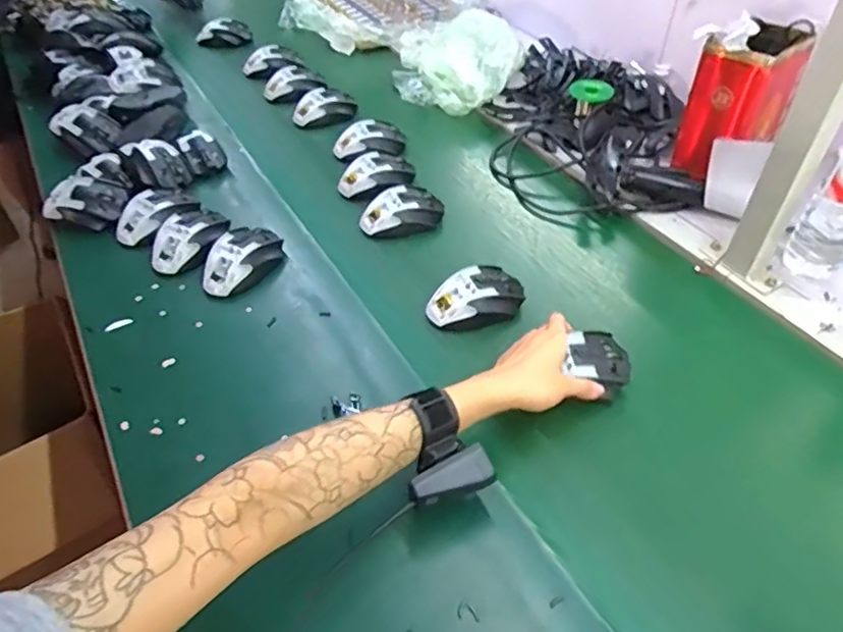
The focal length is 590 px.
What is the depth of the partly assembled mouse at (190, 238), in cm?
76.7
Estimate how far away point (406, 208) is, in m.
0.796
